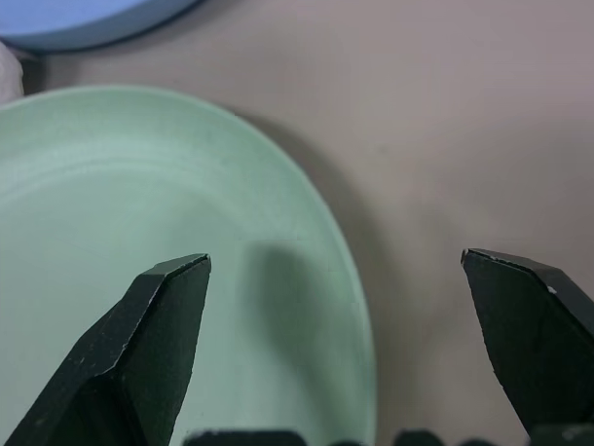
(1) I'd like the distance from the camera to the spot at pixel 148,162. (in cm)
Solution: 14.5
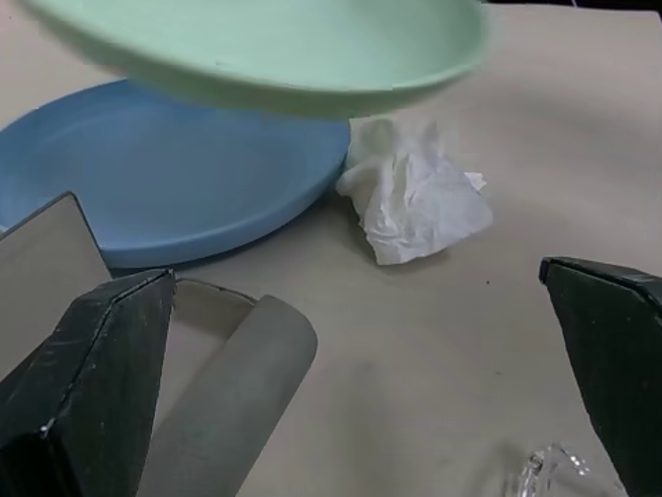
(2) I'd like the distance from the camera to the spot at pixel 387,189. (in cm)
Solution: 23.2
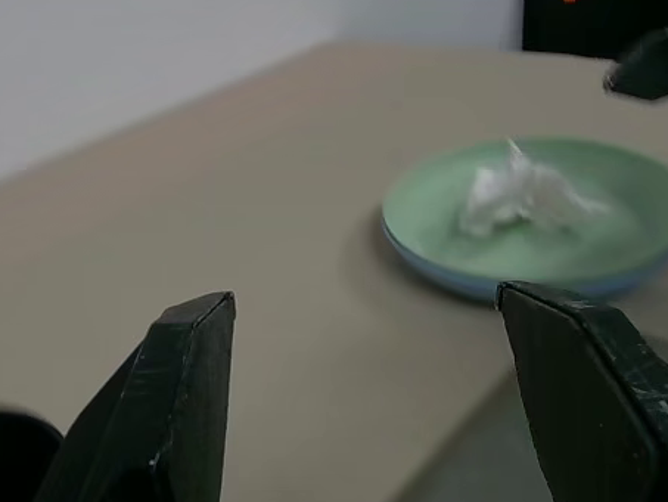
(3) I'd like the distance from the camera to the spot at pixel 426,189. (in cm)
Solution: 44.0
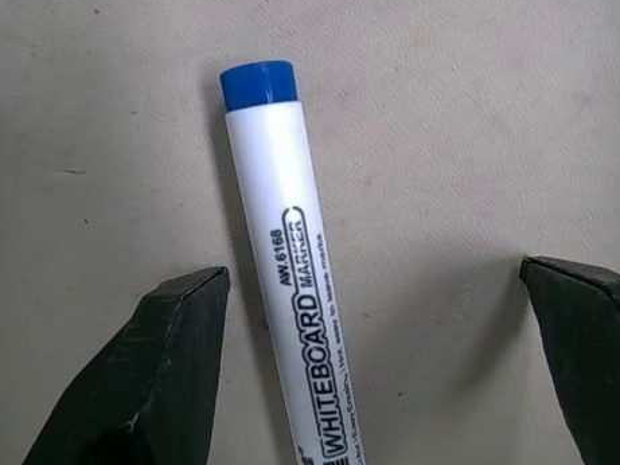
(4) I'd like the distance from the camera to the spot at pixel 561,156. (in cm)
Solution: 11.1
